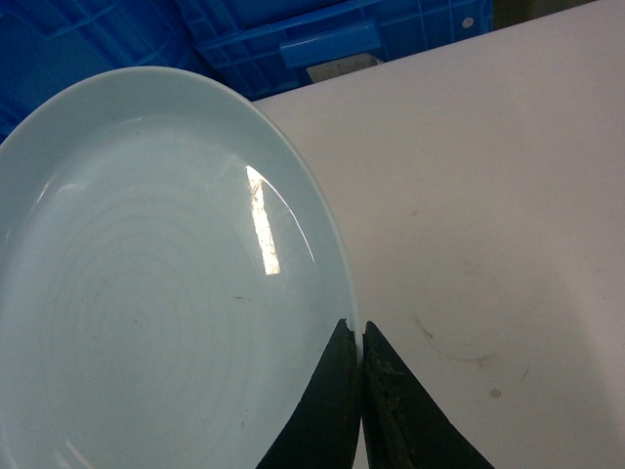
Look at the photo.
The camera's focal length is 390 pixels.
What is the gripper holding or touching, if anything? The rim of a plate
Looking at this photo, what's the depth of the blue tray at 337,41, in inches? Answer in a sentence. The picture puts the blue tray at 337,41 at a depth of 15.7 inches.
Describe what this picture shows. A dark two-fingered gripper is at the edge of a pale plate on a whitish, slightly marked surface, with blue plastic crates behind it.
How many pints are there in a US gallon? There are eight pints in a US gallon.
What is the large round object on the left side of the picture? It is a pale, shiny plate or shallow dish.
